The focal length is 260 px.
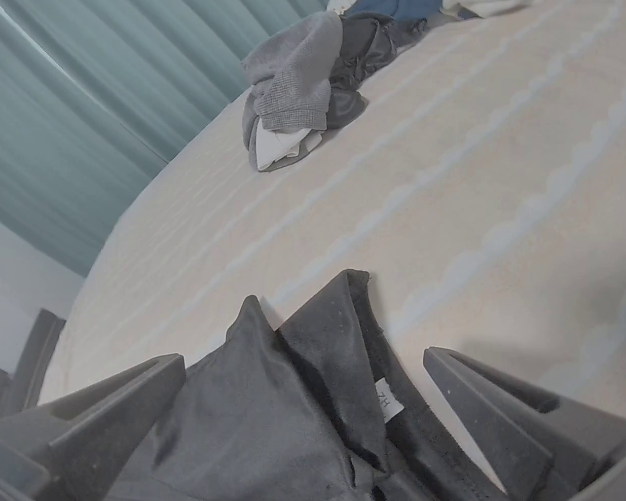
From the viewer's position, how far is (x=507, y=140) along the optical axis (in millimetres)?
157

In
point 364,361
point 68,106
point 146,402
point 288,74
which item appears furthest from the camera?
point 68,106

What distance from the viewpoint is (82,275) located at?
1.964 m

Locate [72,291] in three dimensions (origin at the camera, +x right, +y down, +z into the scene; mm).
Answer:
(-2245, 439, 1895)

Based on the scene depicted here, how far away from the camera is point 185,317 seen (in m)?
0.285

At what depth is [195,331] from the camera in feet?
0.845

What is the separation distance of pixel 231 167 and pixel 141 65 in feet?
4.301

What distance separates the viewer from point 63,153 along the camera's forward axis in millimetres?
1229

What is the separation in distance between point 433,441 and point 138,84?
5.887 feet

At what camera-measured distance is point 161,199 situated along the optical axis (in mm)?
759

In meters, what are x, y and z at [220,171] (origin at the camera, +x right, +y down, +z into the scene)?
(-0.188, -0.159, 0.499)

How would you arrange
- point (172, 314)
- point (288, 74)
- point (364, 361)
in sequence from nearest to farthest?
1. point (364, 361)
2. point (288, 74)
3. point (172, 314)

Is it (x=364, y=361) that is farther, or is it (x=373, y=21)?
(x=373, y=21)

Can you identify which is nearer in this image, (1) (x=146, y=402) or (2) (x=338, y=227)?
(1) (x=146, y=402)

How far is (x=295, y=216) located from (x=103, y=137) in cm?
177.5

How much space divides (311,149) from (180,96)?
1417 mm

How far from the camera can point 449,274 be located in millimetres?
143

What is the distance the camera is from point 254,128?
37.2 centimetres

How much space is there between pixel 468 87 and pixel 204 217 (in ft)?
1.334

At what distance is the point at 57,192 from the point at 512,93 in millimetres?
2387

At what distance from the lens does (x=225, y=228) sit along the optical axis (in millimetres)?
342

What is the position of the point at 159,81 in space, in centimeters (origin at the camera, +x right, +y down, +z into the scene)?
(-86.3, -94.4, 115.6)
